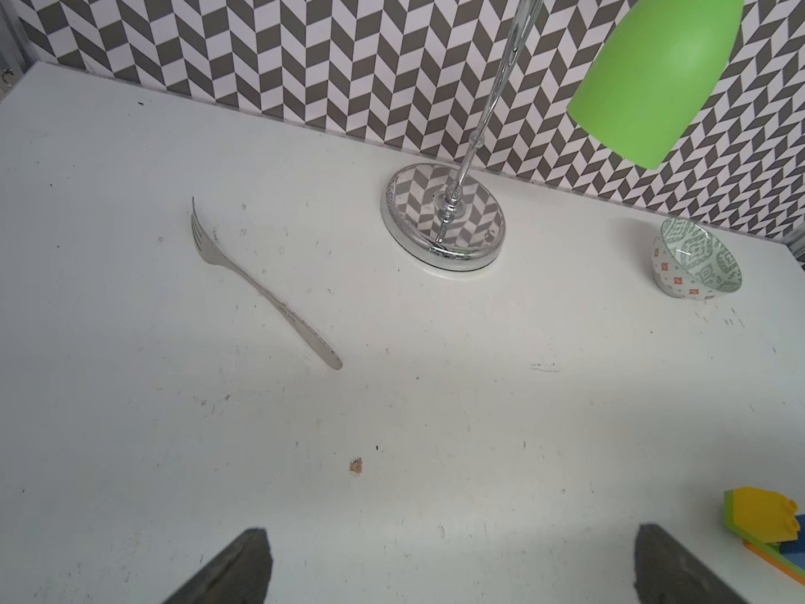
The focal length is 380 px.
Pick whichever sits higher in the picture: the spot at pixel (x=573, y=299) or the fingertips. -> the spot at pixel (x=573, y=299)
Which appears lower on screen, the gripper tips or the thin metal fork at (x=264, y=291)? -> the gripper tips
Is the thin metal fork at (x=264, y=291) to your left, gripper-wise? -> yep
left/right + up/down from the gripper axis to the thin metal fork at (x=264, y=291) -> 5.4 inches left / 1.5 inches down
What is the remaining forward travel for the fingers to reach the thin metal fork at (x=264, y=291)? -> approx. 9.0 inches
